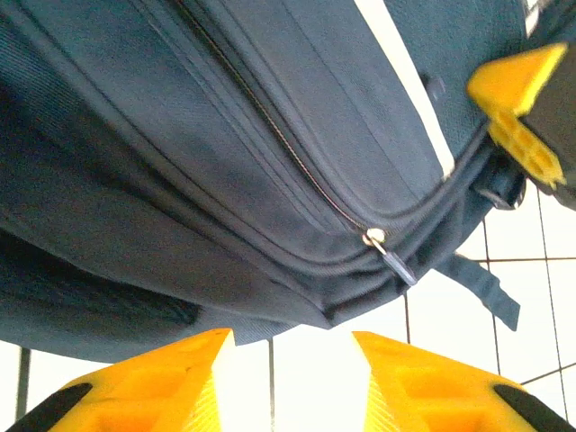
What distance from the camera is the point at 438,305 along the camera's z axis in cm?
24.4

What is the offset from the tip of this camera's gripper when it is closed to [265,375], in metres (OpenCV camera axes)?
(-0.011, 0.042, 0.079)

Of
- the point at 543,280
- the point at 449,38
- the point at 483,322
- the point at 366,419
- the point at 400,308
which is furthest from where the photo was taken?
the point at 543,280

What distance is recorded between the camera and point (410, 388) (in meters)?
0.072

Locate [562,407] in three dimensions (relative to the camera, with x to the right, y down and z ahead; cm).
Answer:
(24.5, 16.7, 31.3)

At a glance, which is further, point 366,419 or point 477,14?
point 477,14

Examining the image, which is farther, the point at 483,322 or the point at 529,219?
the point at 529,219

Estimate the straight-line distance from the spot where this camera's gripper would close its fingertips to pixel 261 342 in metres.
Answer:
0.085

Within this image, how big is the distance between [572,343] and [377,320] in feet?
0.857

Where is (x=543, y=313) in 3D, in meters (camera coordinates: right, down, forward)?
(0.232, 0.086, 0.318)

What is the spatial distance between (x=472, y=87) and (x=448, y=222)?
0.227ft

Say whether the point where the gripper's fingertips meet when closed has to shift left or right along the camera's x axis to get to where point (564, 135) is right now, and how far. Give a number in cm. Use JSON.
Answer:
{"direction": "right", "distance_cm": 11.6}

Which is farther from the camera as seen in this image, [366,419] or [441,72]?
[441,72]

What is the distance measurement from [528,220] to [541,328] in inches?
3.80

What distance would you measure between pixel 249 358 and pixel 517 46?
0.690 ft

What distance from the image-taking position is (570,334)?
339mm

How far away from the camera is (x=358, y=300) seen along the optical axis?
0.169 metres

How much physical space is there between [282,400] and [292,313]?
55 mm

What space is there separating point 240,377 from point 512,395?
0.423 ft

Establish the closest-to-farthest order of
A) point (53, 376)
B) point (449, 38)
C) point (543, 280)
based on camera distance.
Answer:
point (53, 376), point (449, 38), point (543, 280)

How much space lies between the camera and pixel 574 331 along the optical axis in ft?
1.129

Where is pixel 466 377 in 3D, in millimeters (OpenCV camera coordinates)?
(34, 30, 67)

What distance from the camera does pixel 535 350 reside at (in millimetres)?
302

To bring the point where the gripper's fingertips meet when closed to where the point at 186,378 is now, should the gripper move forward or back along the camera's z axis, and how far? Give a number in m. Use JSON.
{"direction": "back", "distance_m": 0.026}

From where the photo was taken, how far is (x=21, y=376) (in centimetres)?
12.5

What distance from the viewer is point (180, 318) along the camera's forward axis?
0.467 ft

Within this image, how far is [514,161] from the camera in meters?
0.193
